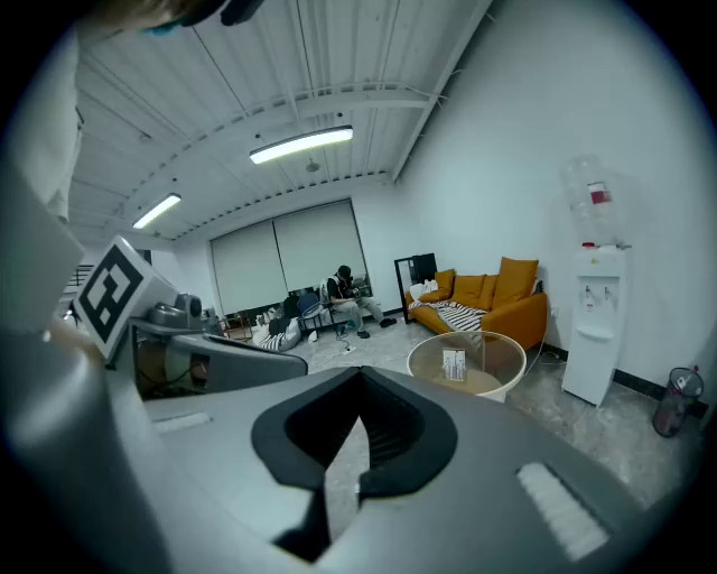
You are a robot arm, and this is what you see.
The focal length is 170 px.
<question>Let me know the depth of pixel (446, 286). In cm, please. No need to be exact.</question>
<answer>207 cm</answer>
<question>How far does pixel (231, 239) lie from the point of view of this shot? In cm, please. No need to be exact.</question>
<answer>314 cm</answer>
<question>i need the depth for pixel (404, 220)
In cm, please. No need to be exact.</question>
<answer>308 cm</answer>
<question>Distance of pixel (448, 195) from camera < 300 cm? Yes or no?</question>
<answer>yes</answer>
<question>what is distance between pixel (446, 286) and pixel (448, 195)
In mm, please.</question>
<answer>1141 mm</answer>
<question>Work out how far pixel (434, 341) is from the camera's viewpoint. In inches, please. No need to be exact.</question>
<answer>40 in</answer>
